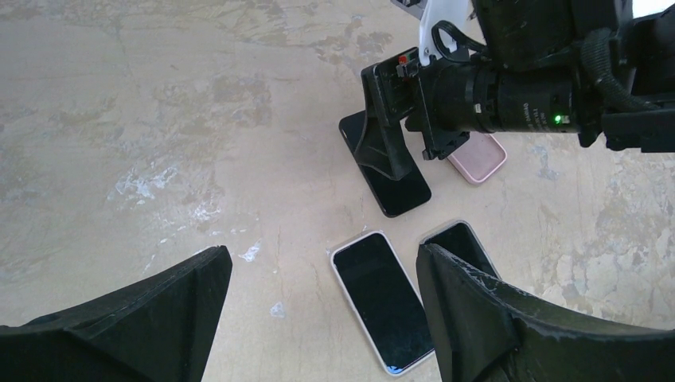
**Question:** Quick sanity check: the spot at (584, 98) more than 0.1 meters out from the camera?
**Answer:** yep

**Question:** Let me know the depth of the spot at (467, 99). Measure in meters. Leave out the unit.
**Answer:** 0.258

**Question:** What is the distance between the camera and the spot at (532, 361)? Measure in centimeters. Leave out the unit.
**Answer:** 6.3

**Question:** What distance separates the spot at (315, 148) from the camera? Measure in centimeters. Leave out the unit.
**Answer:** 44.3

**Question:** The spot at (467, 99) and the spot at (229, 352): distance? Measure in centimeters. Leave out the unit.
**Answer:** 32.9

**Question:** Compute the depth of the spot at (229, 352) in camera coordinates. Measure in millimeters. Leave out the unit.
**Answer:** 351

